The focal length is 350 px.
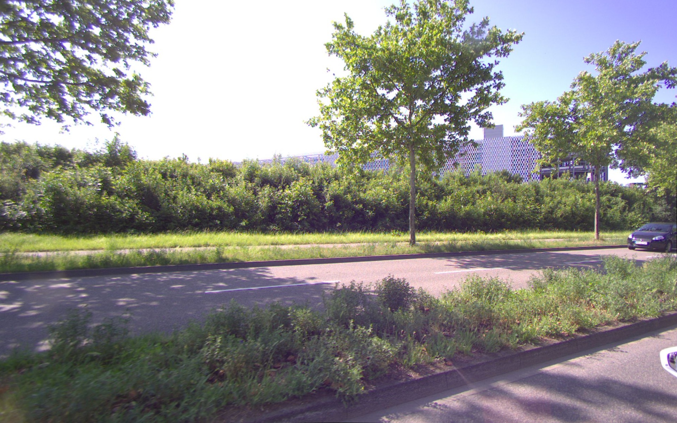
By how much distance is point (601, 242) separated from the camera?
63.0 ft

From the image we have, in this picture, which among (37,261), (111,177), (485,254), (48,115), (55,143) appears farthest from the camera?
(55,143)

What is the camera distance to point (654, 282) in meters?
6.07

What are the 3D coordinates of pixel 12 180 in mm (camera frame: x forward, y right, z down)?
(18666, -17646, -1719)

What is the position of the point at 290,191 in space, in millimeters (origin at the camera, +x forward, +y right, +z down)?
(24587, -3605, -1566)

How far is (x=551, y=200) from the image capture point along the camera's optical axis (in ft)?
129

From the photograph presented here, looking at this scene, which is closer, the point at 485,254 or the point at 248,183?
the point at 485,254

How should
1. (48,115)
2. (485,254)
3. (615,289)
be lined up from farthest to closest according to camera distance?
(485,254) > (48,115) > (615,289)

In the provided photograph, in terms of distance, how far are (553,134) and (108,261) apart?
24.1 meters

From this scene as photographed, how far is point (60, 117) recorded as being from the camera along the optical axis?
11220 millimetres

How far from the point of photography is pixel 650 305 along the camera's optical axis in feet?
16.5

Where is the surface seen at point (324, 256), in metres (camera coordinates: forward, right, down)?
(11.34, -0.55, 1.32)

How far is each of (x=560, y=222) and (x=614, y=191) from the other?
21480 mm

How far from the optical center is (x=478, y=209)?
30548 mm

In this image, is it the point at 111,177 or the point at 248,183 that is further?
the point at 248,183

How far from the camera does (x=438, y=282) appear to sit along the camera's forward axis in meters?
7.75

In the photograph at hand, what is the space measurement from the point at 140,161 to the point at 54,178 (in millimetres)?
5616

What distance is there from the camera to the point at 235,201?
2320 centimetres

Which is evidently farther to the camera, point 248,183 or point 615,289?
point 248,183

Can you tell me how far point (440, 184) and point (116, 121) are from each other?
3130 cm

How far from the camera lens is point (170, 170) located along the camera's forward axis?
24.5 metres

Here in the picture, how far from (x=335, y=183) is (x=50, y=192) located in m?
17.8

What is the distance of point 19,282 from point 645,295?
11.6 meters
